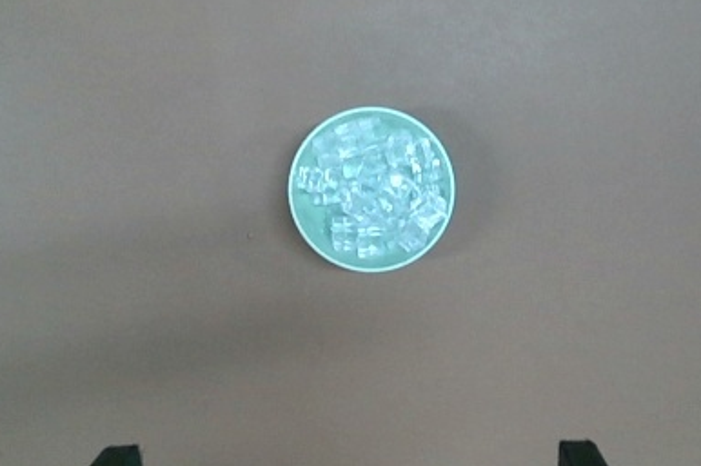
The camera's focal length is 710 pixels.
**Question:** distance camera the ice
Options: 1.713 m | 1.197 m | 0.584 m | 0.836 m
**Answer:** 0.584 m

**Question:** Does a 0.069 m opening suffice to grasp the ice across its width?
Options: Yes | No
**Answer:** No

